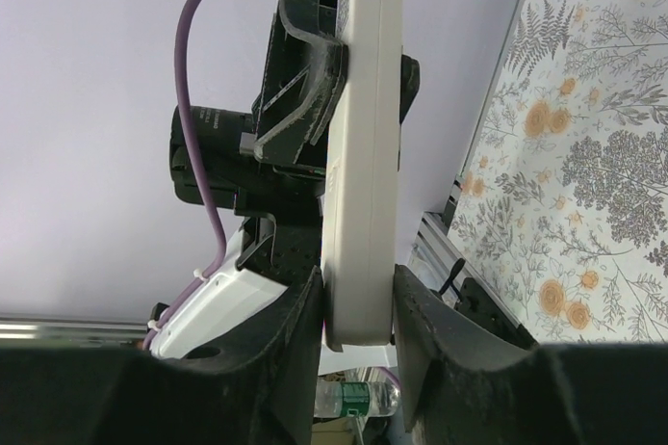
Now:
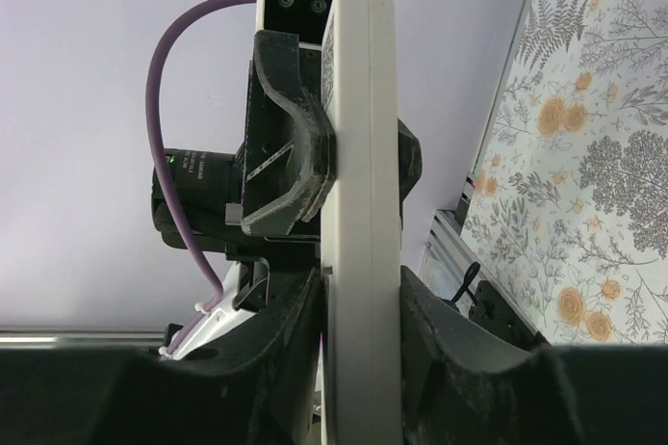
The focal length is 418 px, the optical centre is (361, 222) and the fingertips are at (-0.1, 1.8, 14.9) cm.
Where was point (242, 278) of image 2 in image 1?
[245, 243]
